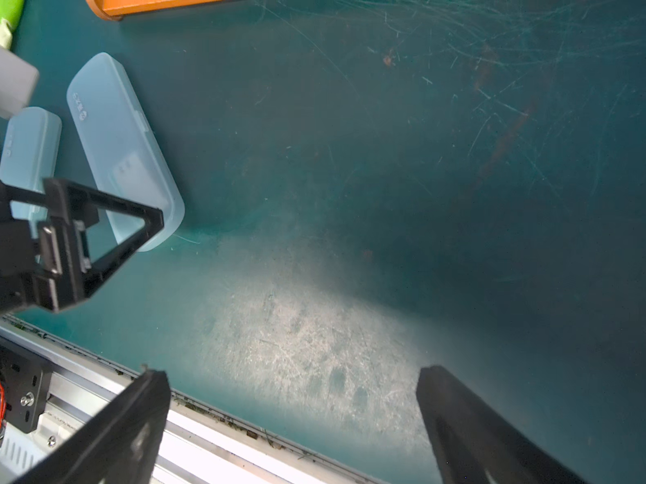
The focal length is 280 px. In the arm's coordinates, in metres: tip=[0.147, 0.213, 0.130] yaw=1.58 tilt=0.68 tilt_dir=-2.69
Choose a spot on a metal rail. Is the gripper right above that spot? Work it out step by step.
Metal rail: pixel (219, 420)
Spot straight below the gripper: (347, 334)
Offset right in the picture ~ -0.110 m
Offset up in the picture ~ -0.074 m
Picture right, in the arm's axes = (cos(yaw), sin(yaw)) = (cos(1.58), sin(1.58)) = (-0.009, 1.000)
Picture up, in the arm's axes = (-sin(yaw), cos(yaw)) = (-1.000, -0.009)
Move = offset right * picture right + offset up * picture up = -0.110 * (-0.009, 1.000) + (-0.074) * (-1.000, -0.009) = (0.075, -0.109) m
New position = tip + move = (0.147, 0.213) + (0.075, -0.109) = (0.222, 0.104) m
Length of the move = sqrt(0.075**2 + (-0.109)**2) = 0.132 m
Lined up (within 0.02 m)? 0.132 >= 0.02, so no
